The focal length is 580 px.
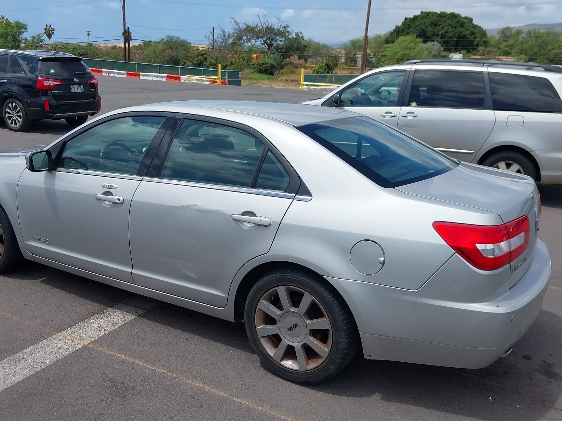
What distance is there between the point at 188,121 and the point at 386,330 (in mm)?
1947

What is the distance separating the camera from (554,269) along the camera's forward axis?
5.67m

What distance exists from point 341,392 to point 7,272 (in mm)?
3210

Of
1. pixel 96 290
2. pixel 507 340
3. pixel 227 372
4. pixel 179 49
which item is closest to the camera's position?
pixel 507 340

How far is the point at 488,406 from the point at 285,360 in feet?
3.96

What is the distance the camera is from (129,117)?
4.32 m

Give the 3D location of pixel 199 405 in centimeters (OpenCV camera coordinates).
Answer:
(-46, 111, 325)

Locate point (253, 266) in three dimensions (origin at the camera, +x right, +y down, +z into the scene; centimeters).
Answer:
(-17, 34, 349)

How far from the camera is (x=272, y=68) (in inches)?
2298

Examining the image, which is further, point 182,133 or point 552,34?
point 552,34

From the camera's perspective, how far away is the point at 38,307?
4.43m

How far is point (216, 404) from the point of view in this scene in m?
3.27

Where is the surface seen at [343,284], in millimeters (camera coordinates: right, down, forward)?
(340, 406, 3178)

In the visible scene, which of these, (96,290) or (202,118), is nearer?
(202,118)

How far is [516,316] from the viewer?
3075mm

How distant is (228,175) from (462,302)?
1.61 meters

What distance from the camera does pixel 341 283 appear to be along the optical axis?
10.4 feet

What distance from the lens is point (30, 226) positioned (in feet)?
15.1

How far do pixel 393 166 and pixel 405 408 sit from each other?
1460 mm

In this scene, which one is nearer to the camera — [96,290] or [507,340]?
[507,340]

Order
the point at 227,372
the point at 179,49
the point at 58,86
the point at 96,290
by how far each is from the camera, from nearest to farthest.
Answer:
the point at 227,372 → the point at 96,290 → the point at 58,86 → the point at 179,49

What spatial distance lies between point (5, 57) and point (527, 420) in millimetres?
13218

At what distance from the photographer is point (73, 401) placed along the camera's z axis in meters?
3.23
